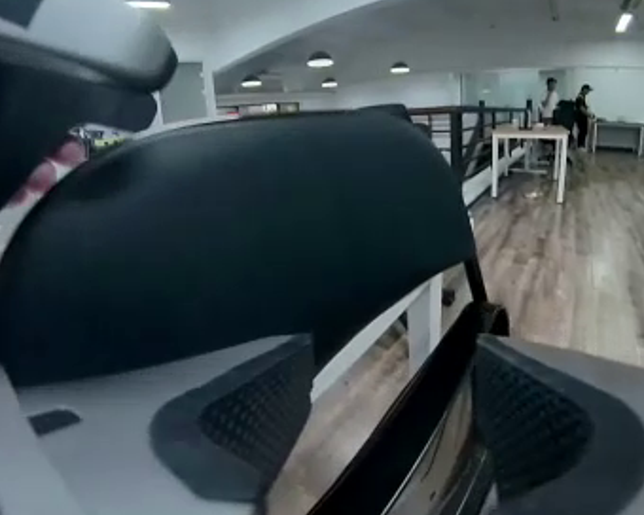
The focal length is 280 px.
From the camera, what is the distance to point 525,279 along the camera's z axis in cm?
139.8

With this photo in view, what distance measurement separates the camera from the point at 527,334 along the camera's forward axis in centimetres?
107.4

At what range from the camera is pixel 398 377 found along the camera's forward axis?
1.10 m

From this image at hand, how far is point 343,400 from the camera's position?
106.1cm

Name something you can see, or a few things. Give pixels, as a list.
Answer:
- folded seat panel (394, 506)

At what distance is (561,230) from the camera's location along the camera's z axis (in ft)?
5.84

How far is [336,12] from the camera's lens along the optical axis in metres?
2.55

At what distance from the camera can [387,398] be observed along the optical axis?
1028mm

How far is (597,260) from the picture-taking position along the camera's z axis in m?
1.33
